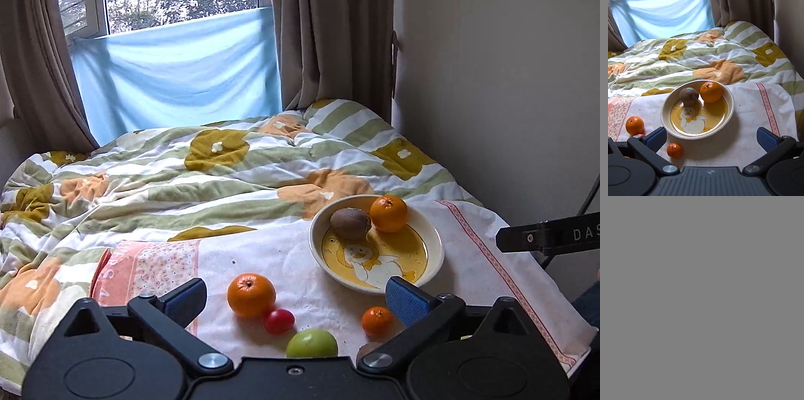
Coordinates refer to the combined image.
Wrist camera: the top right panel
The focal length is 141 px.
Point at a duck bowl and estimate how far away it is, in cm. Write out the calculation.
Location: (728, 94)
Endpoints: (661, 121), (733, 98)
Apparent size = √((733 − 661)² + (121 − 98)²) = 76 px
Real size ≈ 19.2 cm
Distance from the camera = focal length × real size / apparent size = 141 × 19.2 / 76 = 35.6 cm
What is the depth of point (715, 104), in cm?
38.1
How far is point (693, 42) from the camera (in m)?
0.94
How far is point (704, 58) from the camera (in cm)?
85.0
